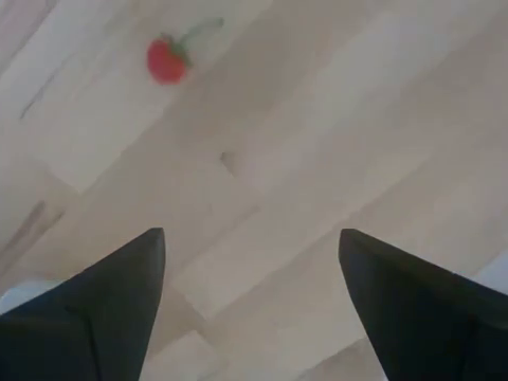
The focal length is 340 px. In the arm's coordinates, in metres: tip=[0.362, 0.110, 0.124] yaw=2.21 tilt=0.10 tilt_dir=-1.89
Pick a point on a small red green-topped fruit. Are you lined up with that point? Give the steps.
Small red green-topped fruit: pixel (167, 58)
Going straight down, the gripper lands at: (239, 161)
Error right in the image ≈ -0.046 m
Error up in the image ≈ 0.067 m
Image right, in the arm's axes = (cos(yaw), sin(yaw)) = (cos(2.21), sin(2.21)) = (-0.597, 0.803)
Image up, in the arm's axes = (-sin(yaw), cos(yaw)) = (-0.803, -0.597)
Move = error right × image right + error up × image up = -0.046 × (-0.597, 0.803) + 0.067 × (-0.803, -0.597) = (-0.026, -0.077) m
New position = tip + move = (0.362, 0.110) + (-0.026, -0.077) = (0.336, 0.033) m
Distance to move = √((-0.026)² + (-0.077)²) = 0.081 m
Lined up (within 0.02 m)? 0.081 ≥ 0.02, so no
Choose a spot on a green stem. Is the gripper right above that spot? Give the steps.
Green stem: pixel (215, 22)
Going straight down, the gripper lands at: (239, 161)
Error right in the image ≈ -0.016 m
Error up in the image ≈ 0.088 m
Image right, in the arm's axes = (cos(yaw), sin(yaw)) = (cos(2.21), sin(2.21)) = (-0.597, 0.803)
Image up, in the arm's axes = (-sin(yaw), cos(yaw)) = (-0.803, -0.597)
Move = error right × image right + error up × image up = -0.016 × (-0.597, 0.803) + 0.088 × (-0.803, -0.597) = (-0.061, -0.065) m
New position = tip + move = (0.362, 0.110) + (-0.061, -0.065) = (0.301, 0.045) m
Distance to move = √((-0.061)² + (-0.065)²) = 0.089 m
Lined up (within 0.02 m)? 0.089 ≥ 0.02, so no
